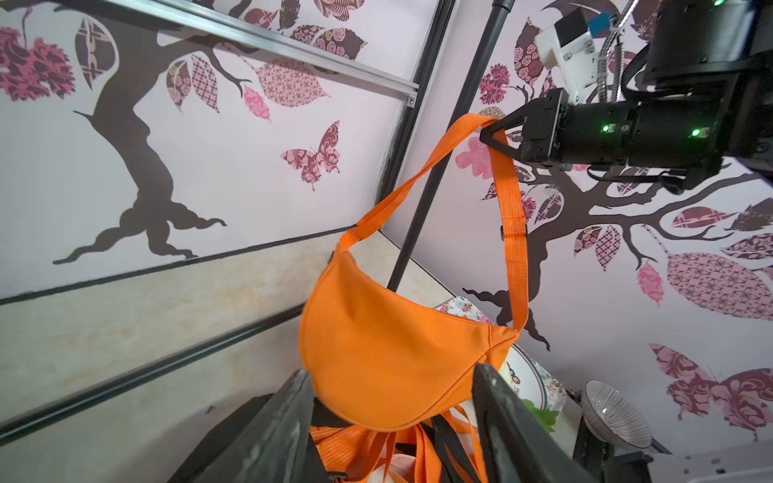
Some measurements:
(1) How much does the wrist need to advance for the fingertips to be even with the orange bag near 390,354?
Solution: 16.0cm
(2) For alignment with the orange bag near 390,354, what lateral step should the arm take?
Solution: right by 0.2cm
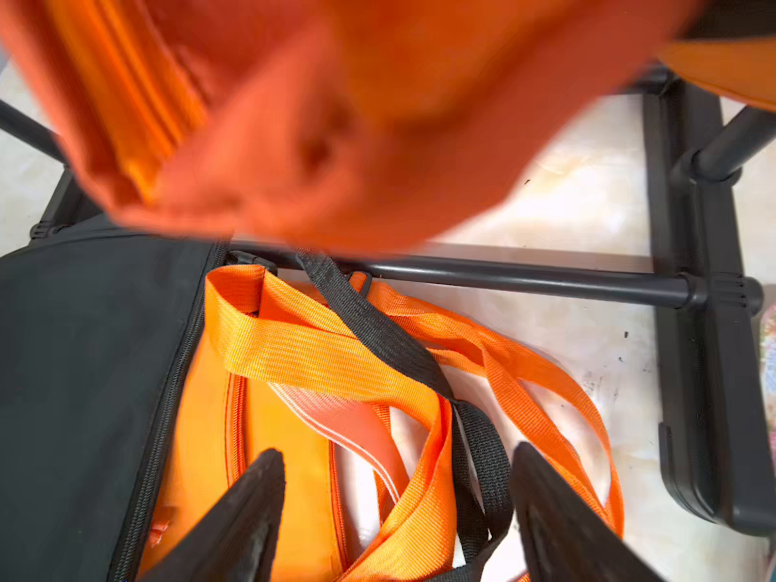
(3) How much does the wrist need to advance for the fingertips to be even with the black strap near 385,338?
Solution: 11.7cm
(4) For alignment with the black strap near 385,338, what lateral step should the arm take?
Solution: left by 1.4cm
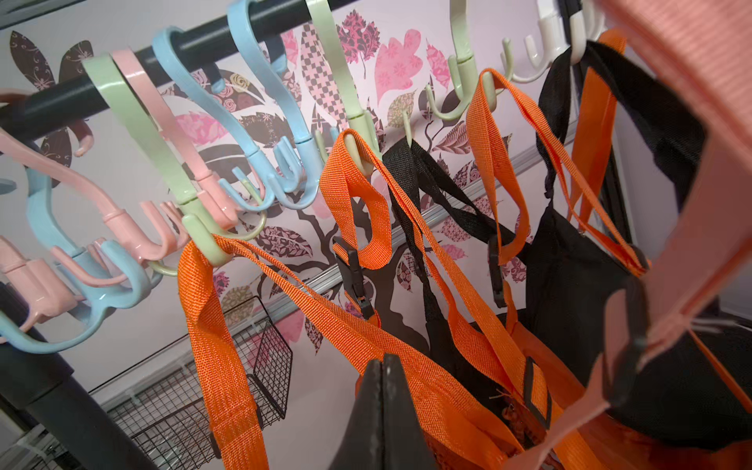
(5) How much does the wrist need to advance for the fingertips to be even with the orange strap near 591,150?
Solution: 21.7cm
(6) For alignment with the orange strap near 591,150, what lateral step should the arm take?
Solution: right by 22.4cm
